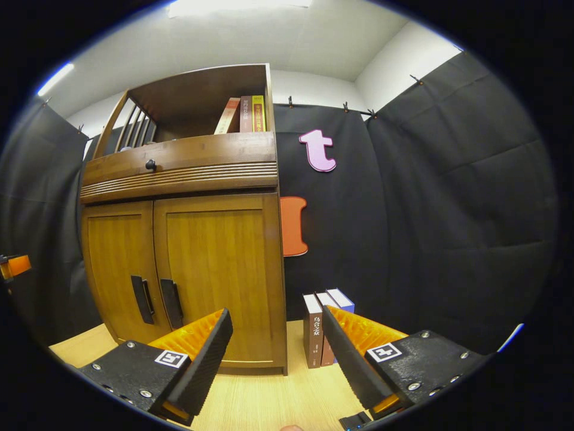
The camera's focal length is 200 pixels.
<question>In this image, is the spot at pixel x=286, y=81 over 60 centimeters away from the camera? Return a boolean.</question>
<answer>True</answer>
<question>In this image, is the spot at pixel x=236, y=199 over 20 centimeters away from the camera? Return a boolean.</question>
<answer>True</answer>
<question>In this image, is the spot at pixel x=124, y=302 over 80 centimeters away from the camera? Return a boolean.</question>
<answer>False</answer>
